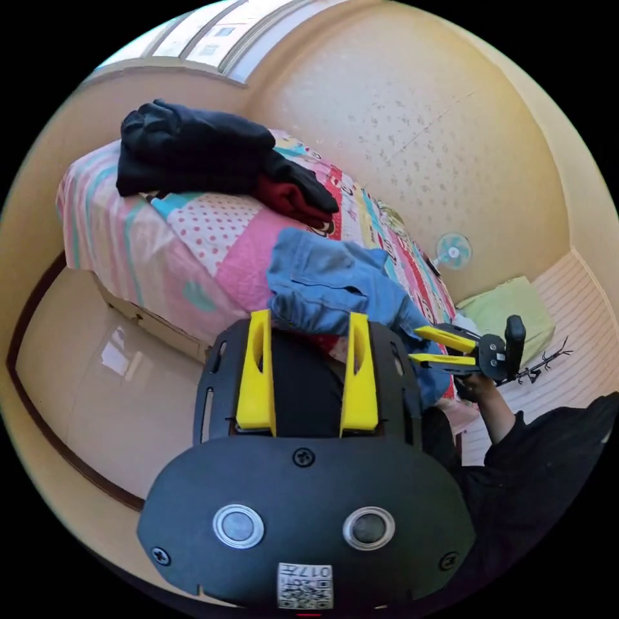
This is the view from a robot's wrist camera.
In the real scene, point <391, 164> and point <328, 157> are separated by 56.3 centimetres, point to point.
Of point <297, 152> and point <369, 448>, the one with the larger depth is point <297, 152>.
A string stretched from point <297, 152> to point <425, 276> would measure 120.9 centimetres.
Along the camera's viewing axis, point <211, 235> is 26.3 centimetres out.
